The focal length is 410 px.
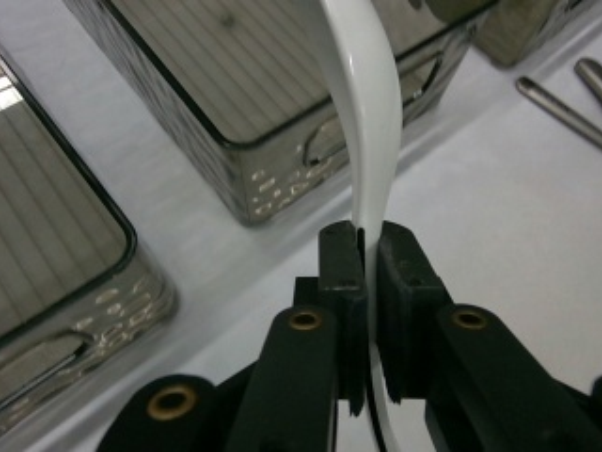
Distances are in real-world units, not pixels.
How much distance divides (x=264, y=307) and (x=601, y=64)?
0.922ft

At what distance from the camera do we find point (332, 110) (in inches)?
6.27

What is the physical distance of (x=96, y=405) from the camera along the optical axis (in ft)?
0.594

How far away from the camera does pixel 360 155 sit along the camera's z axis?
0.097m

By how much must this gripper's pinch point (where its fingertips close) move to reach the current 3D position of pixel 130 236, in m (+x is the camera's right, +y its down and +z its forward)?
(-0.071, -0.004, 0.019)

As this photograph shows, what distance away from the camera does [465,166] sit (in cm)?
23.8

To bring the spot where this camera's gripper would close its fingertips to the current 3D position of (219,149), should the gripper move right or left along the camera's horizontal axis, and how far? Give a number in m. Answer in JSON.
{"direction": "left", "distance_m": 0.047}

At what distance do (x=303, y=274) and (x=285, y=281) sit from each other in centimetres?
1.0

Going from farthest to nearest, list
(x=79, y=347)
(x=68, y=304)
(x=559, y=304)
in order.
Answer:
(x=559, y=304) > (x=79, y=347) > (x=68, y=304)

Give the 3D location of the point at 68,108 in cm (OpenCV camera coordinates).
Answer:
(-13.0, -6.6, 23.8)

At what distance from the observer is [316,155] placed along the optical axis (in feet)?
0.619

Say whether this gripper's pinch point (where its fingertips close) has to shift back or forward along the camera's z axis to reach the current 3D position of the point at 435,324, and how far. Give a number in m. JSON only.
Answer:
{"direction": "back", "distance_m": 0.043}

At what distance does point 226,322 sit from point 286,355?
0.142m

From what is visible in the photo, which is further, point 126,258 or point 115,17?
point 115,17

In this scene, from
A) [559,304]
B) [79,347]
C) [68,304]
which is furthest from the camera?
[559,304]

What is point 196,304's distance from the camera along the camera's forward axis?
0.200 m

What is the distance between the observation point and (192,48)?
25.8 centimetres

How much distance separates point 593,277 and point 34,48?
0.349 meters

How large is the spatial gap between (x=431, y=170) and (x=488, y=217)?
42mm

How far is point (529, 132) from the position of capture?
25.0cm

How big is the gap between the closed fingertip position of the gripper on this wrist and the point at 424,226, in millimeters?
120

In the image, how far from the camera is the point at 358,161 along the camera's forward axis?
9.7 centimetres

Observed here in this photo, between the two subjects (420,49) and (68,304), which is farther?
(420,49)

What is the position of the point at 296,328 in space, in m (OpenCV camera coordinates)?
(-0.001, 0.017, 0.067)

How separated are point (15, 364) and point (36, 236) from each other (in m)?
0.093

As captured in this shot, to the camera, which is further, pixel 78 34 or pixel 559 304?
pixel 78 34

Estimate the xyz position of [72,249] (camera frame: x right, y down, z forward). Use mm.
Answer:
(-110, 11, 205)
